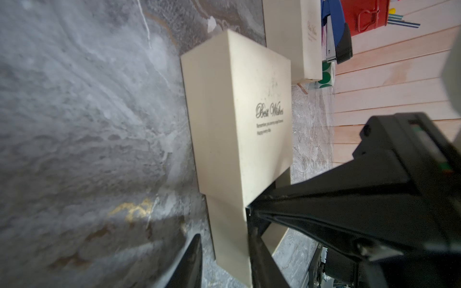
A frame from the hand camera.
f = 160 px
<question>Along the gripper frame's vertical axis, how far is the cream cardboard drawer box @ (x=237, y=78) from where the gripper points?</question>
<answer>Up 8.1 cm.</answer>
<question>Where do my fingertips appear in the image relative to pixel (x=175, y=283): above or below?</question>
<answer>Above.</answer>
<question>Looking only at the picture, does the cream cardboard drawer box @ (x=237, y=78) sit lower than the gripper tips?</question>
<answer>No.</answer>
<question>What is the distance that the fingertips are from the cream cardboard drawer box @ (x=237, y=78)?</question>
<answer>Roughly 8.3 cm.</answer>
